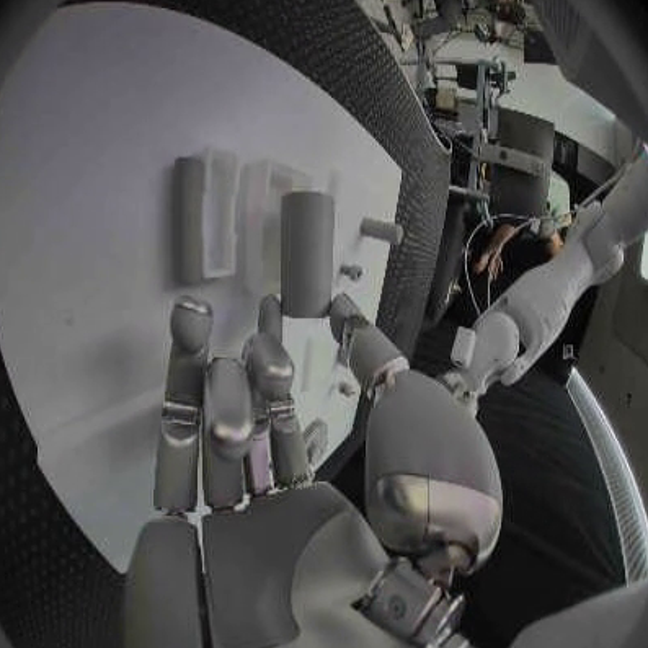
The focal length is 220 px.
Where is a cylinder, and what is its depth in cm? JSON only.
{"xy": [306, 216], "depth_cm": 11.1}
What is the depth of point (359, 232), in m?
0.217
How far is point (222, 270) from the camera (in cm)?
11.3
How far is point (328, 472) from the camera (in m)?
0.422
